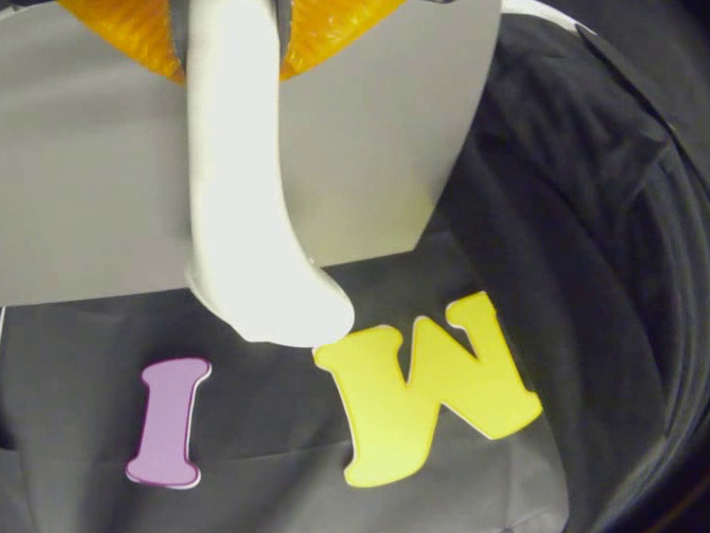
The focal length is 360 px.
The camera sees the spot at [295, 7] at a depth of 74 mm.
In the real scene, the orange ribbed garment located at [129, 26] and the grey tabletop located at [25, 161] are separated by 157 mm, point to point.
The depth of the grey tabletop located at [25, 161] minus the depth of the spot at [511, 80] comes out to -105 mm.
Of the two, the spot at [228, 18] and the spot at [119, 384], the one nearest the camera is the spot at [228, 18].
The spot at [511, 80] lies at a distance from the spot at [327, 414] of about 619 mm.
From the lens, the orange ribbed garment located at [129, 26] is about 66 mm away.
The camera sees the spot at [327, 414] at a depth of 605 mm.
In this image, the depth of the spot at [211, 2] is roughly 73 mm.
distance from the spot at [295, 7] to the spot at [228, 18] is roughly 23 mm
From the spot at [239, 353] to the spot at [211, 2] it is 694 mm.
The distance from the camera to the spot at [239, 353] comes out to 674 mm.
